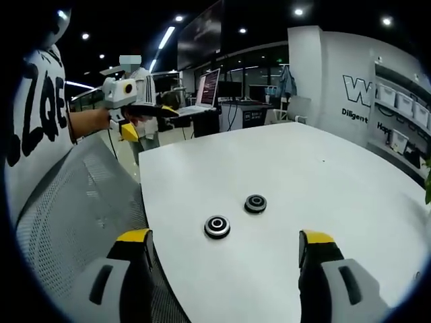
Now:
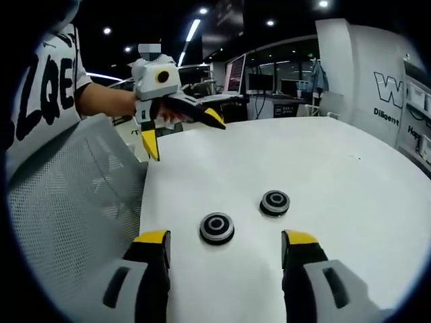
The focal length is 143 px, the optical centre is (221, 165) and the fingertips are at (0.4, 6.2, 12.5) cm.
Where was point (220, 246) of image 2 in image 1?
[220, 240]
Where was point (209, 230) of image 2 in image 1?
[213, 228]
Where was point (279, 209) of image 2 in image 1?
[259, 208]
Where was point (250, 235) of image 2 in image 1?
[241, 230]
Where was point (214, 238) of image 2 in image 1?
[217, 233]
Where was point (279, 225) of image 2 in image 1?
[260, 220]
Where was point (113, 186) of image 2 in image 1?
[110, 202]
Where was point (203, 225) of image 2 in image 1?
[207, 224]
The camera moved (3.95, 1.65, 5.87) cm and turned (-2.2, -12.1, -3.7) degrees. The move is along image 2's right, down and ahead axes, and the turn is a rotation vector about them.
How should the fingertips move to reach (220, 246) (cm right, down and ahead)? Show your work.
Match in image 1: (220, 240)
Lens distortion: significant, but it mostly cancels in the depth
With the camera's turn undone = (220, 240) rotated by (2.2, 12.1, 3.7) degrees = (246, 235)
Shift in x = 246 - 220 = 26 px
Pixels from centre = 246 - 221 = 25 px
Depth = (focal length × move right - pixels from centre × move ahead) / shift = (143 × 3.95 - 25 × 5.87) / 26 = (564.85 - 146.75) / 26 = 418.1 / 26 = 16.1 cm
Right of the camera ≈ -0.2 cm
Down from the camera ≈ 10.3 cm
From the fingertips = (right, down, depth) - fingertips = (-0.2, 10.3, 16.1) - (0.4, 6.2, 12.5) = (-0.6, 4.1, 3.6) cm
Between the fingers? no
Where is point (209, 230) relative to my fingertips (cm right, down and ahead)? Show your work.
Match in image 1: (213, 228)
Lens distortion: small
With the camera's turn undone = (213, 228) rotated by (2.2, 12.1, 3.7) degrees = (239, 222)
Shift in x = 239 - 209 = 30 px
Pixels from centre = 239 - 221 = 18 px
Depth = (focal length × move right - pixels from centre × move ahead) / shift = (143 × 3.95 - 18 × 5.87) / 30 = (564.85 - 105.66) / 30 = 459.19 / 30 = 15.3 cm
Right of the camera ≈ -1.3 cm
Down from the camera ≈ 7.5 cm
From the fingertips = (right, down, depth) - fingertips = (-1.3, 7.5, 15.3) - (0.4, 6.2, 12.5) = (-1.7, 1.3, 2.8) cm
Between the fingers? no
